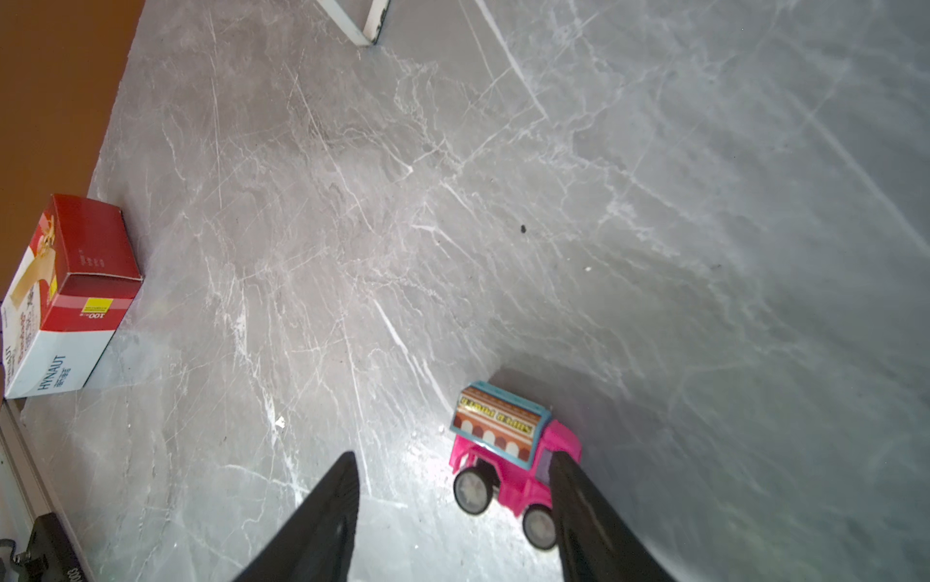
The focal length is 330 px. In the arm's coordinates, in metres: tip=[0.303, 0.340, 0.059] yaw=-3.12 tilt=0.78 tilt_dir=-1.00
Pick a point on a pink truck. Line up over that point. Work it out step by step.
Pink truck: at (503, 428)
Where the gripper would land: (471, 451)
Offset right in the picture ≈ 0.010 m
Offset up in the picture ≈ 0.008 m
Picture right, in the arm's axes = (cos(yaw), sin(yaw)) = (cos(-3.12), sin(-3.12)) = (-1.000, -0.022)
Picture up, in the arm's axes = (-sin(yaw), cos(yaw)) = (0.022, -1.000)
Move = offset right * picture right + offset up * picture up = 0.010 * (-1.000, -0.022) + 0.008 * (0.022, -1.000) = (-0.010, -0.008) m
Goal = tip + move = (0.303, 0.340) + (-0.010, -0.008) = (0.293, 0.332) m
Length of the move = sqrt((-0.010)^2 + (-0.008)^2) = 0.013 m
Lined up to begin with (within 0.02 m)? 0.013 < 0.02, so yes
